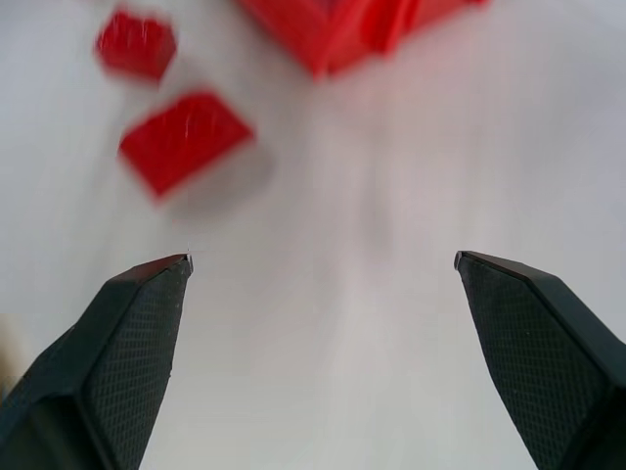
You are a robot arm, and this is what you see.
The surface at x=553, y=378 lies at roughly 65 mm from the camera.
The larger red block at pixel x=187, y=141 lies at roughly 187 mm from the camera.
The surface at x=100, y=307 lies at roughly 67 mm from the camera.
